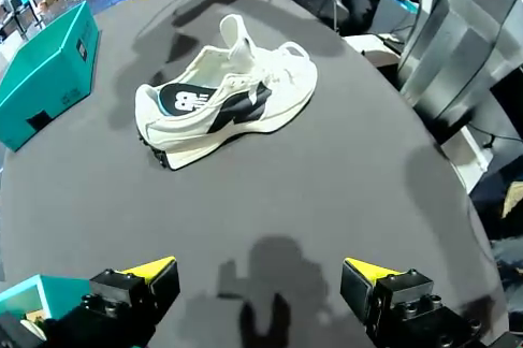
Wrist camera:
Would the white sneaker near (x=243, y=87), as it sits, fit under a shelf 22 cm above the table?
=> Yes
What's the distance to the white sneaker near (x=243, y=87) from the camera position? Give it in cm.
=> 26.3
